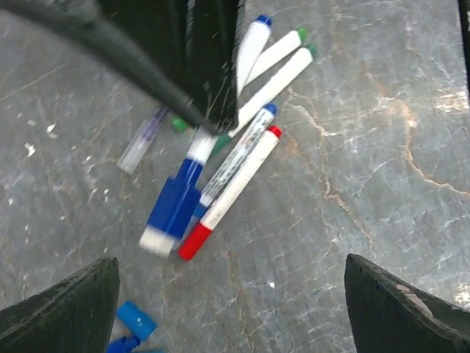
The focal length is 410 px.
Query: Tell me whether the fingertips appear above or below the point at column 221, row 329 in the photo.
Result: Above
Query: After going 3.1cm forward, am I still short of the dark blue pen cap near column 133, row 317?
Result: Yes
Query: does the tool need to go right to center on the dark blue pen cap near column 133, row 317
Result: No
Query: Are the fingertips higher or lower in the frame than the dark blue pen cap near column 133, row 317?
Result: Higher
